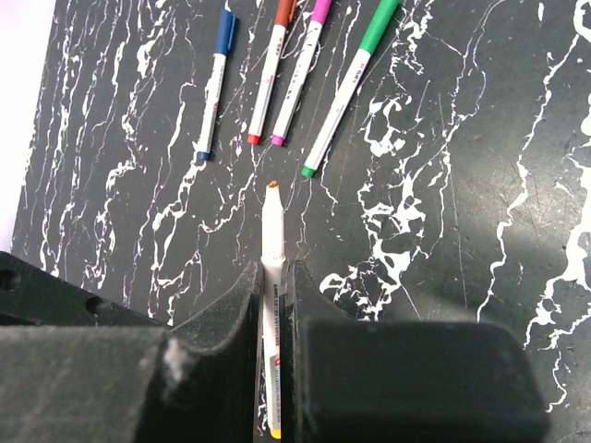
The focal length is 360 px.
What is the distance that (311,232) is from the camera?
0.287 metres

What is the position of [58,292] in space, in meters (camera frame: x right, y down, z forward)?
(-0.094, 0.027, 0.142)

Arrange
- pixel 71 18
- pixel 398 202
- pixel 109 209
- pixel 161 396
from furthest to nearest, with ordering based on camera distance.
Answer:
pixel 71 18 > pixel 109 209 > pixel 398 202 > pixel 161 396

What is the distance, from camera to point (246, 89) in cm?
33.0

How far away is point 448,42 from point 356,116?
0.247 feet

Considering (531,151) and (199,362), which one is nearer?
(199,362)

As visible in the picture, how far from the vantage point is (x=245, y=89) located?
0.330m

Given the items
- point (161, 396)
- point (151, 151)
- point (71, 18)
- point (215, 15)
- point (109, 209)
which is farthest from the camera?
point (71, 18)

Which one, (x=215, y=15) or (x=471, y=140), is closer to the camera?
(x=471, y=140)

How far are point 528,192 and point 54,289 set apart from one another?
24.5 cm

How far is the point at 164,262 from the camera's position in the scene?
1.253 ft

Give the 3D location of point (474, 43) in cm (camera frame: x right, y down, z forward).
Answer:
(11.3, -11.5, 22.8)

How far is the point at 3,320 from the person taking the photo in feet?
0.408

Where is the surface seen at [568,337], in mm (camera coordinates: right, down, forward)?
(149, 62, 197)

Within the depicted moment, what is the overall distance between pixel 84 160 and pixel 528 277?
0.509 metres

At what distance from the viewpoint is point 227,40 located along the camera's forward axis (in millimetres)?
336

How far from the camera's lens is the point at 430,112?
0.241 meters

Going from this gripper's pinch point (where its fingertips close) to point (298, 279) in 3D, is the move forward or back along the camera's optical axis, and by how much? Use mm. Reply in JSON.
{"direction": "back", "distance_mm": 35}

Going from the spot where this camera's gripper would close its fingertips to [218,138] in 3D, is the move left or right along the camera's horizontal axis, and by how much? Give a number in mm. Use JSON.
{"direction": "left", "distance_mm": 66}

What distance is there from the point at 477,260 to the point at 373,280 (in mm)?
69

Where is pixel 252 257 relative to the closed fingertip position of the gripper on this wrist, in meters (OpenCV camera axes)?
(-0.030, 0.011, 0.169)

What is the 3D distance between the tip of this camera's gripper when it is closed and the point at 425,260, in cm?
13.0

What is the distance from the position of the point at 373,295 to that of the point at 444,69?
16.0 centimetres

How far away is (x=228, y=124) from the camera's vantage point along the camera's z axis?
340 millimetres

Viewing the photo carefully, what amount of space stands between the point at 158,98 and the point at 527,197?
14.37 inches

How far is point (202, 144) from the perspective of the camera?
0.344 meters

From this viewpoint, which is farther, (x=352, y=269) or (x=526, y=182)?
(x=352, y=269)
